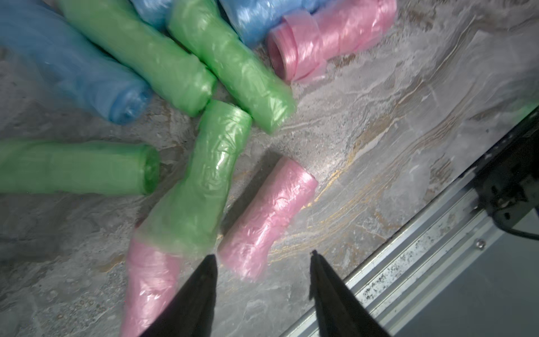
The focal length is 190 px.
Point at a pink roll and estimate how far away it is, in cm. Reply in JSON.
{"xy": [285, 193], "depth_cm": 15.3}
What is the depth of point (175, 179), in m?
0.172
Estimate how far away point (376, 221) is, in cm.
20.4
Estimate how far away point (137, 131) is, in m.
0.163
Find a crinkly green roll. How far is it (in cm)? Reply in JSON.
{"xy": [178, 227], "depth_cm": 13.8}
